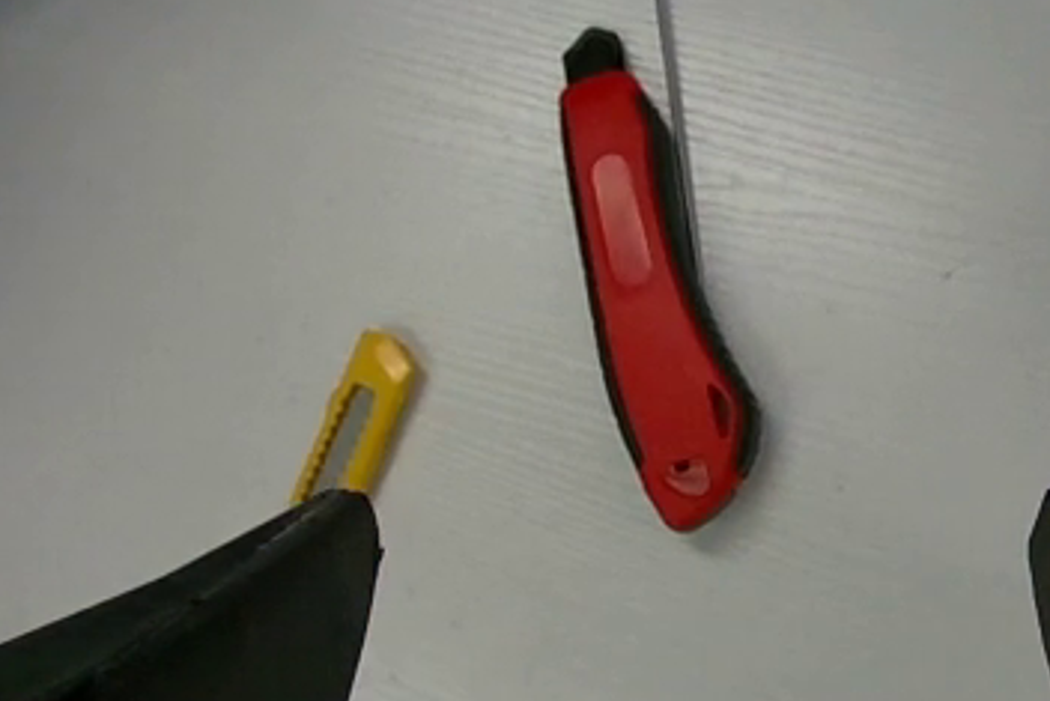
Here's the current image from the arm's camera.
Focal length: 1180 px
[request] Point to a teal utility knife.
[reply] no teal utility knife in view
[request] I'm curious how wide the red knife near (651, 314) is. Answer in mm. A rough figure will do.
[reply] 32
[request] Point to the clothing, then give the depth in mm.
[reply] no clothing in this image
